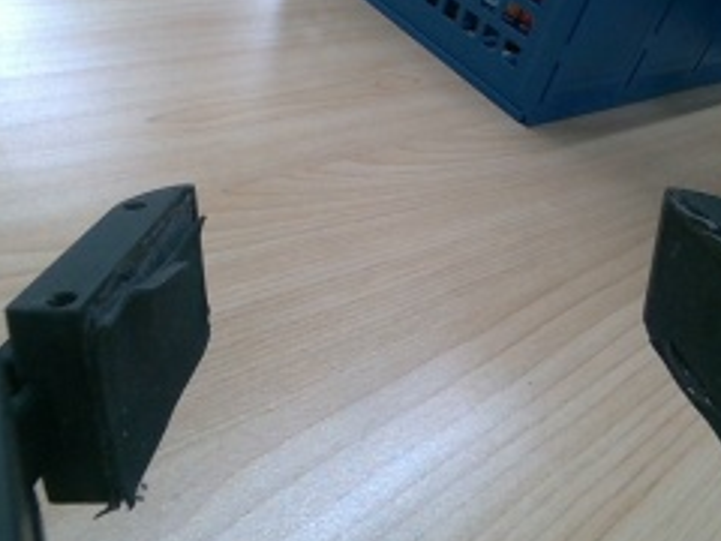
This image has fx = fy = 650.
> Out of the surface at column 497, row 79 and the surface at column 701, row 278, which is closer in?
surface at column 701, row 278
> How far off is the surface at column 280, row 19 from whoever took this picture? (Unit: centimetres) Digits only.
38.2
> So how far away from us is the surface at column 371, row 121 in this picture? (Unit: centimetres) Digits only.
32.3
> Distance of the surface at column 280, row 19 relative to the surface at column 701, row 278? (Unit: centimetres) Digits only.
34.2
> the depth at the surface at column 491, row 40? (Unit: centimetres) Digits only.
35.9
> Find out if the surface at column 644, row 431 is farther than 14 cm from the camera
Yes
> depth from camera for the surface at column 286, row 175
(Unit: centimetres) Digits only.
27.8
